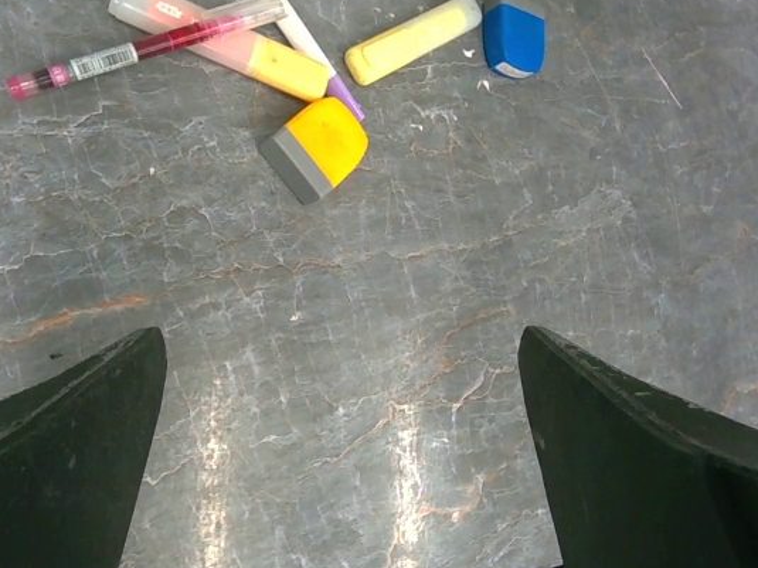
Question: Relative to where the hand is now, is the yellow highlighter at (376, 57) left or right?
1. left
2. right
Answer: 2. right

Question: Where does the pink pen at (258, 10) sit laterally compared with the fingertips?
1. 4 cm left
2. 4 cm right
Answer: 1. 4 cm left

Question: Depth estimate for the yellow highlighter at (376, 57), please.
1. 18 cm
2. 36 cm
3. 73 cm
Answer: 2. 36 cm

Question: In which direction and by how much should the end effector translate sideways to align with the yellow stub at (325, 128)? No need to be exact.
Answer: 1 cm left.

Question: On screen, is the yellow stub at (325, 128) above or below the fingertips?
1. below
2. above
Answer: 2. above

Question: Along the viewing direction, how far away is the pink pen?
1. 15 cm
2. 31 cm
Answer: 2. 31 cm

